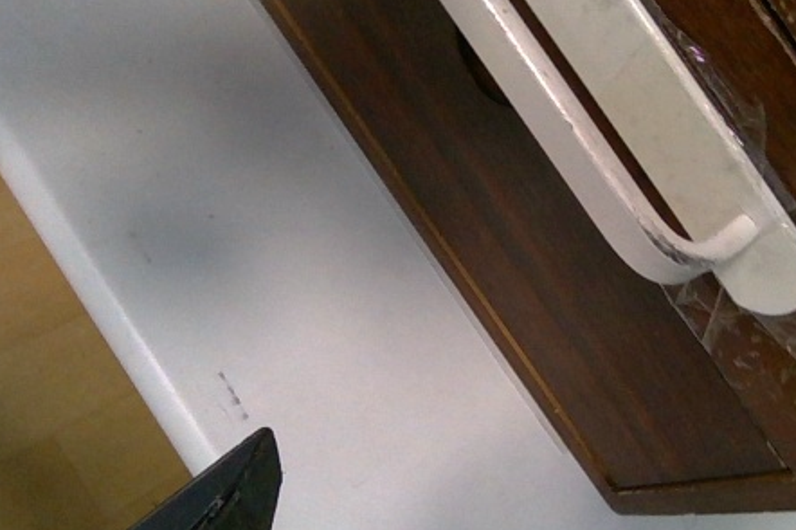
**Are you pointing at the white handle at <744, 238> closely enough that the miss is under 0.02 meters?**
No

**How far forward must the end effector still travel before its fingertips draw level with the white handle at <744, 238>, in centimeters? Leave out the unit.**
8.3

